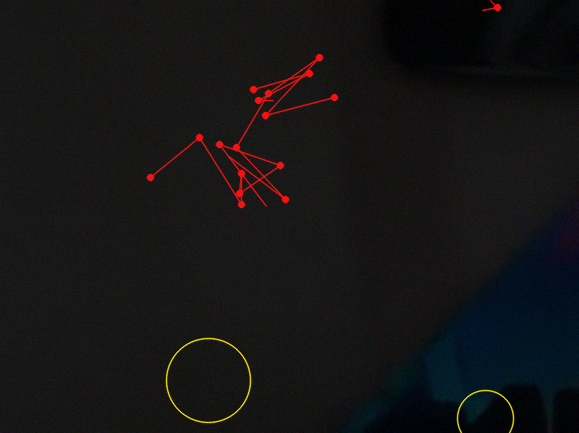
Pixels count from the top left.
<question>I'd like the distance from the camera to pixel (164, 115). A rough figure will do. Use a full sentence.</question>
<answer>From the lens, pixel (164, 115) is about 128 mm away.</answer>
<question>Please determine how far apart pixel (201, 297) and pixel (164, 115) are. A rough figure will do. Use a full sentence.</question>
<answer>The Euclidean distance from pixel (201, 297) to pixel (164, 115) measures 25 mm.</answer>
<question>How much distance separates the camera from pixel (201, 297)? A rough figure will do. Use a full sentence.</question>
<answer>From the viewpoint of this photo, pixel (201, 297) is 123 mm away.</answer>
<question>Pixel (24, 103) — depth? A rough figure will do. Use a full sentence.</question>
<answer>Pixel (24, 103) appears at a camera distance of 127 mm.</answer>
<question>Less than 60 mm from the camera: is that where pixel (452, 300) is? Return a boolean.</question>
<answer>False</answer>
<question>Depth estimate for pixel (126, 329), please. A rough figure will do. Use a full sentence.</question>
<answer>Measured from the camera, pixel (126, 329) is 121 mm away.</answer>
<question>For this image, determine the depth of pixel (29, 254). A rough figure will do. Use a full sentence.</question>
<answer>In this image, the depth of pixel (29, 254) is roughly 122 mm.</answer>
